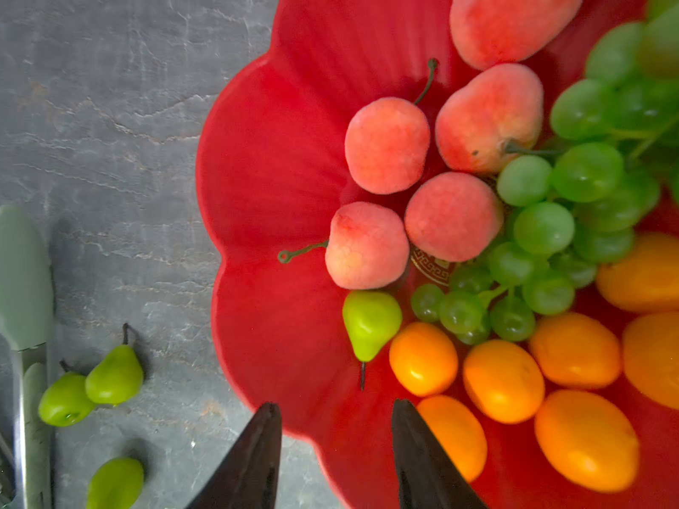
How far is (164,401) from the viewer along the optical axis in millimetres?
202

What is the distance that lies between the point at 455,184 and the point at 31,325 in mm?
290

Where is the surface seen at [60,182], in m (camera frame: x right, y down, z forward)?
(-0.210, -0.051, 0.212)

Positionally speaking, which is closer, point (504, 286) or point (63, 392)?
point (504, 286)

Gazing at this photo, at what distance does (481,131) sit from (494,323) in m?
0.08

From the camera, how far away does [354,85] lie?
147 millimetres

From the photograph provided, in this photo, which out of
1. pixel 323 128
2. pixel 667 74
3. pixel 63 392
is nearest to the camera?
pixel 667 74

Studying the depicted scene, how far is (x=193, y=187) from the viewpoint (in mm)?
190

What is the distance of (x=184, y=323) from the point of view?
196 millimetres

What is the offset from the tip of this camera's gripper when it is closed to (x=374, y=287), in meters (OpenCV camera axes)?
(0.018, -0.035, 0.047)

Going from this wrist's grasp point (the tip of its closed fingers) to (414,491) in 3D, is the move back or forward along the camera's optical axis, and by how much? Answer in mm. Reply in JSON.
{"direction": "back", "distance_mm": 21}

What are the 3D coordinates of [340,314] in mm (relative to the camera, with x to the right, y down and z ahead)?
(0, 31, 160)

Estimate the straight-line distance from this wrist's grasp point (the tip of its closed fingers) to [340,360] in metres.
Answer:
0.05

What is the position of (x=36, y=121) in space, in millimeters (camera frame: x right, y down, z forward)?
(-231, -94, 214)

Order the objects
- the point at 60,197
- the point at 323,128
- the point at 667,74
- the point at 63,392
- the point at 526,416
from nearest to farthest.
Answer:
the point at 667,74
the point at 526,416
the point at 323,128
the point at 63,392
the point at 60,197

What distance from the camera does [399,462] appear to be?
0.09m

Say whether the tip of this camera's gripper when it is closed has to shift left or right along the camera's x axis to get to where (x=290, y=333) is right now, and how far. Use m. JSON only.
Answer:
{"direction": "left", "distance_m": 0.025}

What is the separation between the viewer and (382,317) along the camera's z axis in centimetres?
13.8

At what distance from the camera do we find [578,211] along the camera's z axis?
0.366ft

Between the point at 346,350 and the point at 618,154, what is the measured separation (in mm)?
131

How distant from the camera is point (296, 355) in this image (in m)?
0.14

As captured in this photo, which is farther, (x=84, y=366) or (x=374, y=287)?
(x=84, y=366)

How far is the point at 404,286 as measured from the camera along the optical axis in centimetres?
16.1

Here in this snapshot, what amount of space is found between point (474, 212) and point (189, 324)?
187mm

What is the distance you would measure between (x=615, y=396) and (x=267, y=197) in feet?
0.59

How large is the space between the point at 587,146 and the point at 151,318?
25.3 centimetres

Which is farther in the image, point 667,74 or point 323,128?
point 323,128
